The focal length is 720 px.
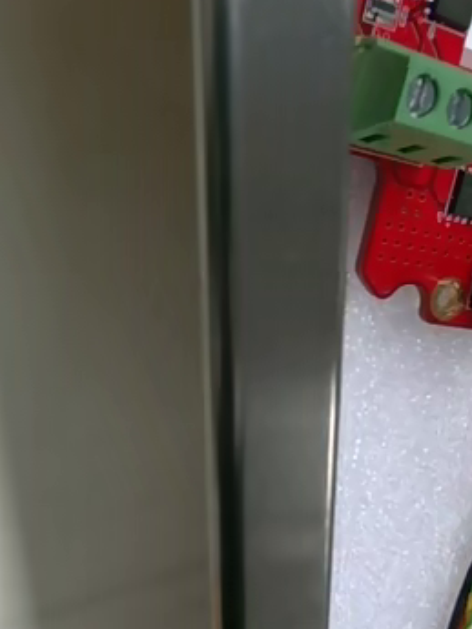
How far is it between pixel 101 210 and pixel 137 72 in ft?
0.065

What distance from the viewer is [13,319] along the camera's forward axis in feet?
0.349

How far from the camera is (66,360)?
0.112 meters

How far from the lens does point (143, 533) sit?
0.417 feet

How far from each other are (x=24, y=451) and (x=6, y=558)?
0.064 feet

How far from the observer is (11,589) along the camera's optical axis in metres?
0.119

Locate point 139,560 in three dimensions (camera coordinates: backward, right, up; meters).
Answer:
(-0.129, -0.018, -0.045)

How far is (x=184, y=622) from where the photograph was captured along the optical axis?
0.138 metres

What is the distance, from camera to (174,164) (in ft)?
0.362

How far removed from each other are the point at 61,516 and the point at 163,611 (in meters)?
0.032

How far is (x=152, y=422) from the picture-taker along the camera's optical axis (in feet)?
0.399

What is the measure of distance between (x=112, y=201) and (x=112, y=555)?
0.062 meters

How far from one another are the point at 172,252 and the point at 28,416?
0.034 m

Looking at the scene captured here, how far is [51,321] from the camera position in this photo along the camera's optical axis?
0.109m

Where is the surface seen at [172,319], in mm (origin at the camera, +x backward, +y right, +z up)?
(-118, -10, -1)

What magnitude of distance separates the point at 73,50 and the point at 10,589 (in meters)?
0.085

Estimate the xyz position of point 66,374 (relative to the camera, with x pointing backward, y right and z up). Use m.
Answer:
(-0.112, -0.026, -0.009)

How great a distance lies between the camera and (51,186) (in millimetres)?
104
